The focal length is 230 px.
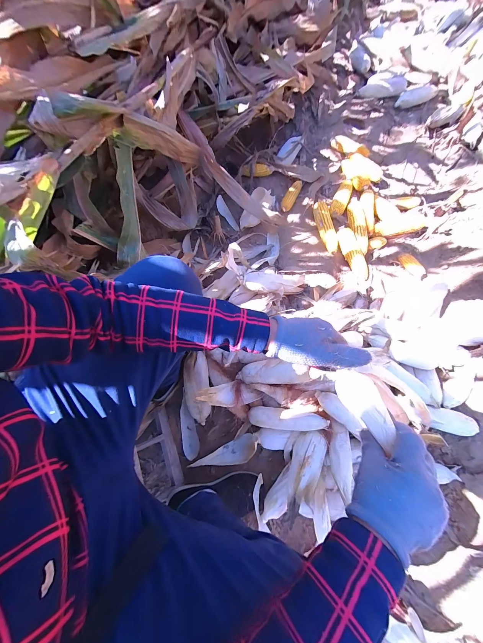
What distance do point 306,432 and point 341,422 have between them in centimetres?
8.8

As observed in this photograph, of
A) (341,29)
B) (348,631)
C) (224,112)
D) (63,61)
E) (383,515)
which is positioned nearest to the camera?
(348,631)

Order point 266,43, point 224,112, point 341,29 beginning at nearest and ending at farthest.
point 224,112
point 266,43
point 341,29

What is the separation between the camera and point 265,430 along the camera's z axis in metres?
0.594

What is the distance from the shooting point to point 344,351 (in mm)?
259

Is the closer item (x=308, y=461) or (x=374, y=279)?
(x=308, y=461)

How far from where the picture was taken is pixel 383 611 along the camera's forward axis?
0.619ft

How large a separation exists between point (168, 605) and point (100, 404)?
23.2 centimetres

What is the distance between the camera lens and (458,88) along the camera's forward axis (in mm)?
1046

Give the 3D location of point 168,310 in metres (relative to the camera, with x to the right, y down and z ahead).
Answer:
(-0.081, -0.012, 0.255)

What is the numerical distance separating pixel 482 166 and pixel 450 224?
32.5cm

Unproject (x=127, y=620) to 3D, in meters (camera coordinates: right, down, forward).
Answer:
(-0.117, 0.308, 0.235)

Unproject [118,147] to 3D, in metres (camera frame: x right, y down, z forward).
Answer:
(-0.293, -0.417, 0.547)

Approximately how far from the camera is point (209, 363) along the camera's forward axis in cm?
62.5

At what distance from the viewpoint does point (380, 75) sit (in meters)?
1.064

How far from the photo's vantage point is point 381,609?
18.7cm

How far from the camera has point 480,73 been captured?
3.401ft

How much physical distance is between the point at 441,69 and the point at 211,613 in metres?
1.984

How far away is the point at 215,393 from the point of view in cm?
55.8

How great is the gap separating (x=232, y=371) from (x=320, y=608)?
0.455 meters

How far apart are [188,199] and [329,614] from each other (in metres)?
0.812

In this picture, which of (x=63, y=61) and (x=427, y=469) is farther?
(x=63, y=61)

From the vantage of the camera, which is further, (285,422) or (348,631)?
(285,422)
